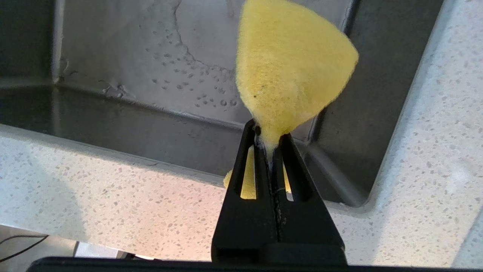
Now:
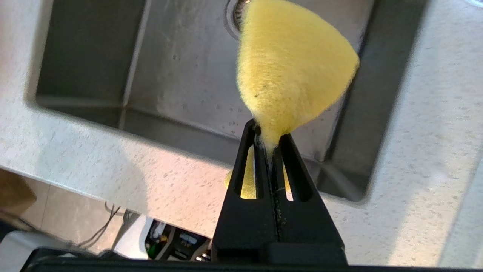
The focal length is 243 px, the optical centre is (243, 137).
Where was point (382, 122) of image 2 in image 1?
[393, 106]
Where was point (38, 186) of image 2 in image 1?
out of view
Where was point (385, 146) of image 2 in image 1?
[397, 138]
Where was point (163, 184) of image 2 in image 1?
[104, 202]
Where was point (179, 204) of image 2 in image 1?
[129, 227]
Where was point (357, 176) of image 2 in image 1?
[356, 171]
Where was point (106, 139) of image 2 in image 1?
[6, 146]
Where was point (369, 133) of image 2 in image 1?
[372, 117]
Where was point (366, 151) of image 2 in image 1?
[369, 141]
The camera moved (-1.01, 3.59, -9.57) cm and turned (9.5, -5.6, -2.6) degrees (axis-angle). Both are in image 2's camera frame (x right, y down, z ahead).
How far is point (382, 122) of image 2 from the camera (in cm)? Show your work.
In image 1: (393, 106)
Lens distortion: small
Without the rotation = (393, 106) rotated by (-9.5, 5.6, 2.6) degrees = (428, 154)
Shift in x = 428 − 382 = 46 px
Pixels from centre = 428 − 243 = 185 px
Depth = (focal length × move right − pixels from centre × move ahead) / shift = (243 × (-1.01) − 185 × (-9.57)) / 46 = (-245.43 − (-1770.45)) / 46 = 1525.02 / 46 = 33.2 cm
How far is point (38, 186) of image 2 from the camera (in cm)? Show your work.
In image 1: out of view, so can't triangulate
Depth by eye ≈ 138.9 cm
